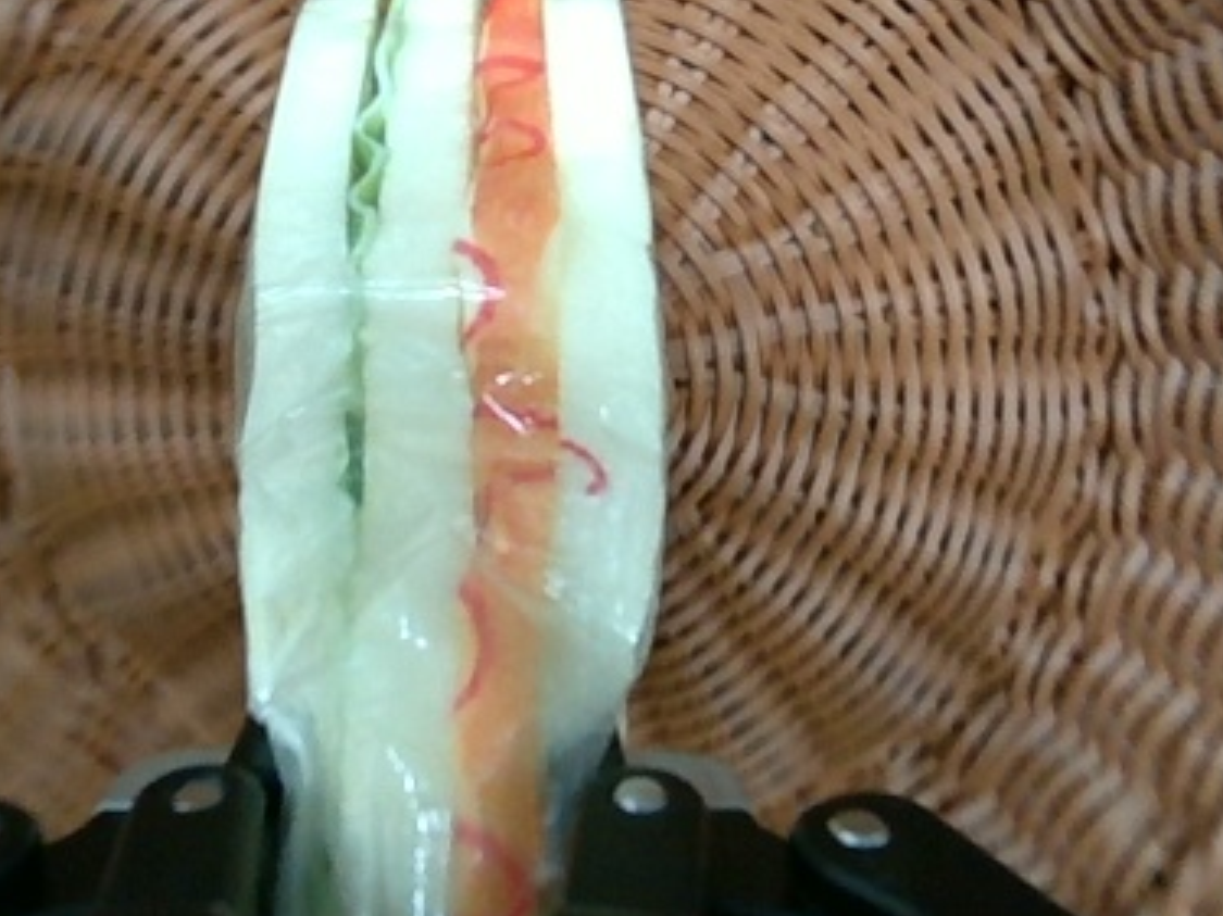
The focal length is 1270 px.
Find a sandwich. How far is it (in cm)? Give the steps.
Position in the image: (458, 471)
Endpoints: (239, 497), (663, 497)
Apparent size = 663 - 239 = 424 px
True size: about 4.7 cm
Depth = focal length * true size / apparent size = 1270 * 4.7 / 424 = 14.1 cm
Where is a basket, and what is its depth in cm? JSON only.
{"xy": [1058, 308], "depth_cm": 23.3}
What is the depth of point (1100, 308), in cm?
23.6
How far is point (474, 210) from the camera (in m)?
0.151
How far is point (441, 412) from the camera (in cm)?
14.2
